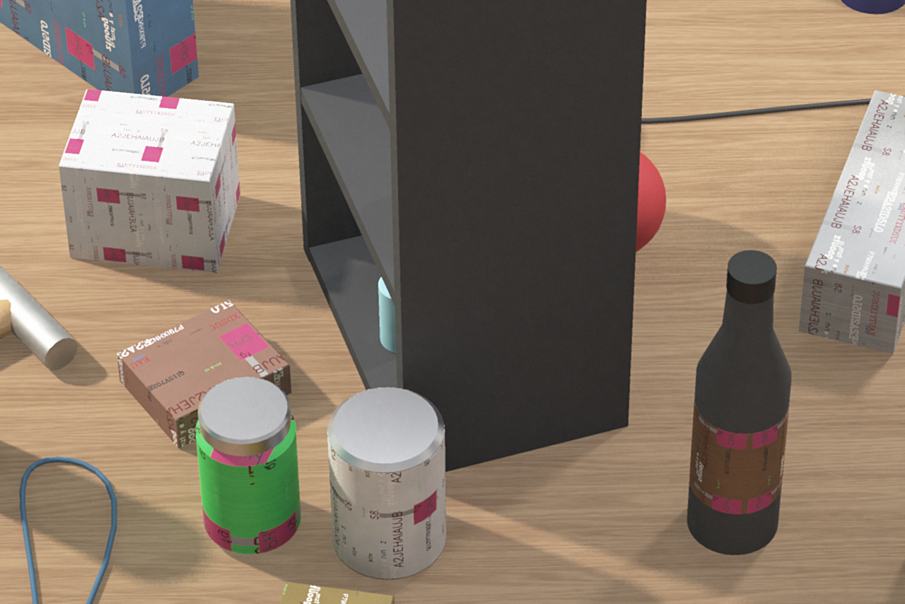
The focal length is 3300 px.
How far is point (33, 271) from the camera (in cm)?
234.0
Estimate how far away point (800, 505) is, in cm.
217.5
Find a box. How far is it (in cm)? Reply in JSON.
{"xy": [862, 240], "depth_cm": 226.3}
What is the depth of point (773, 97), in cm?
246.8
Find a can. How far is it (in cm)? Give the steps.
Pixel: (387, 482)
Opposite edges: (385, 387), (389, 579)
Apparent size = √((389 - 385)² + (579 - 387)²) = 192 px
Real size ≈ 12.6 cm
Distance from the camera = focal length · real size / apparent size = 3300 · 12.6 / 192 = 216.6 cm
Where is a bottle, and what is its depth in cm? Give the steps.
Pixel: (740, 417)
Opposite edges: (694, 398), (788, 406)
Apparent size = √((788 - 694)² + (406 - 398)²) = 94 px
Real size ≈ 5.9 cm
Distance from the camera = focal length · real size / apparent size = 3300 · 5.9 / 94 = 207.1 cm
